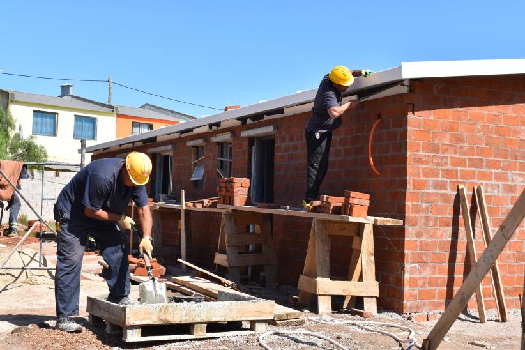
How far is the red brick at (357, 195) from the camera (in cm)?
720.3
